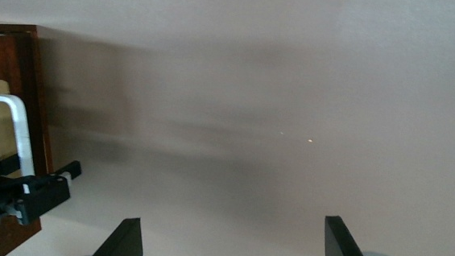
Distance from the claw tips to the white handle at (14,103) is estimated at 15.5 in.
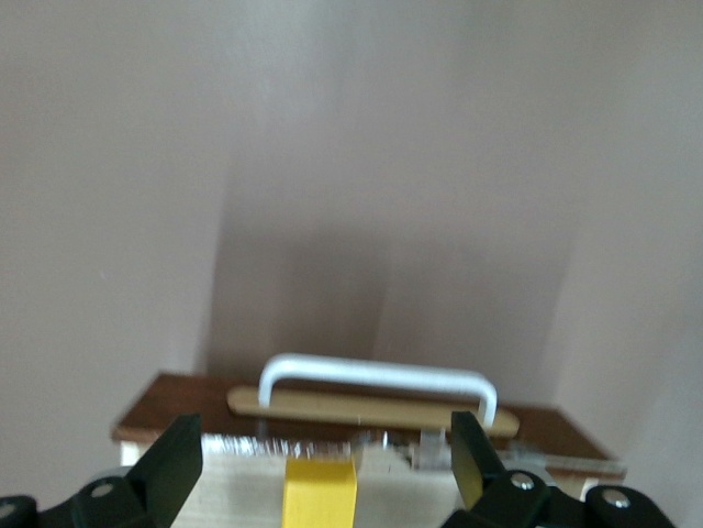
Distance from the claw tips to the white handle is estimated at 6.1 in.
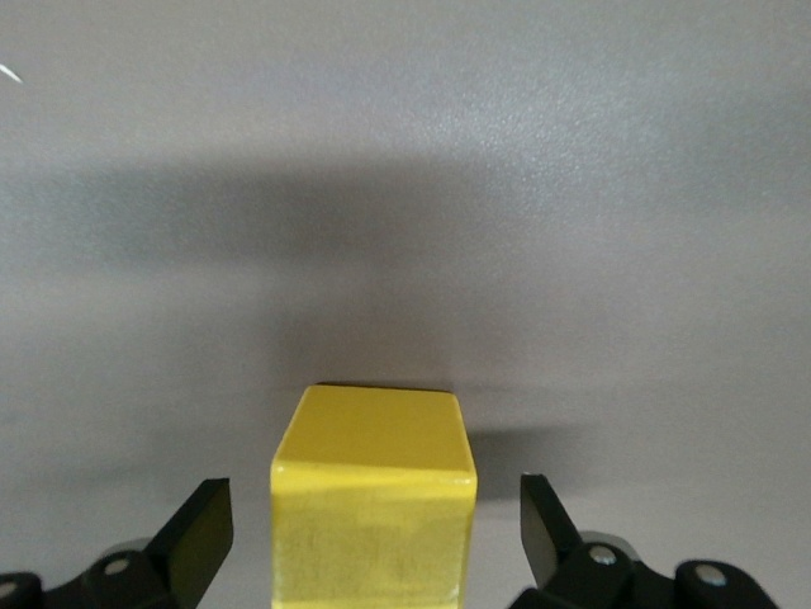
Distance from the claw tips to the yellow block is estimated at 2.0 in.
